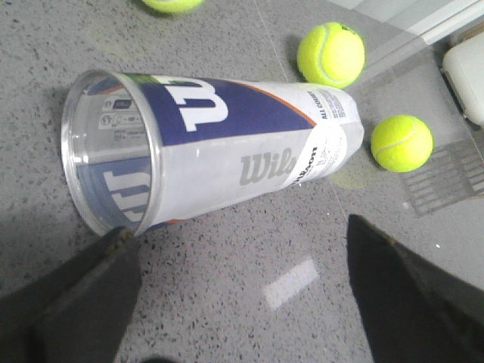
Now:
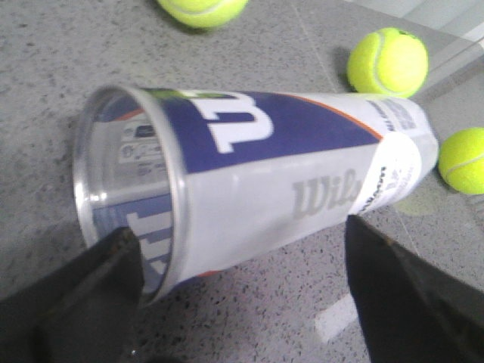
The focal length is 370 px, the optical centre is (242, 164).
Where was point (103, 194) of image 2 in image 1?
[85, 155]
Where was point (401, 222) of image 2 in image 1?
[334, 192]
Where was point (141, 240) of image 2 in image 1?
[115, 194]
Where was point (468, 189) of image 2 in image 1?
[393, 167]
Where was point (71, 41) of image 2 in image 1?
[52, 20]
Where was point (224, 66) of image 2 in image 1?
[187, 48]
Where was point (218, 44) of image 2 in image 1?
[182, 27]
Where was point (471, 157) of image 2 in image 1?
[396, 140]
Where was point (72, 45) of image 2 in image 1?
[53, 23]
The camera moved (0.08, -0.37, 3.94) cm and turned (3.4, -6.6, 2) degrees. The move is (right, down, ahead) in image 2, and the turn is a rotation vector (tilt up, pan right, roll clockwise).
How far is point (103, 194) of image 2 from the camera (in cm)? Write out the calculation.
Same point in image 1: (85, 155)
Lens distortion: small
Corrected for the turn = (85, 155) rotated by (-3.4, 6.6, -2) degrees = (133, 181)
Disparity in x = 133 - 103 = 30 px
Pixels from centre = 133 - 242 = -109 px
Depth = (focal length × move right - pixels from centre × move ahead) / disparity = (370 × 0.08 - (-109) × 3.94) / 30 = (29.6 - (-429.46)) / 30 = 459.06 / 30 = 15.3 cm
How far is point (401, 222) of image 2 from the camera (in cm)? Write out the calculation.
Same point in image 1: (334, 192)
Lens distortion: small
Corrected for the turn = (334, 192) rotated by (-3.4, 6.6, -2) degrees = (383, 212)
Disparity in x = 383 - 401 = -18 px
Pixels from centre = 383 - 242 = 141 px
Depth = (focal length × move right - pixels from centre × move ahead) / disparity = (370 × 0.08 - 141 × 3.94) / (-18) = (29.6 - 555.54) / (-18) = -525.94 / (-18) = 29.2 cm
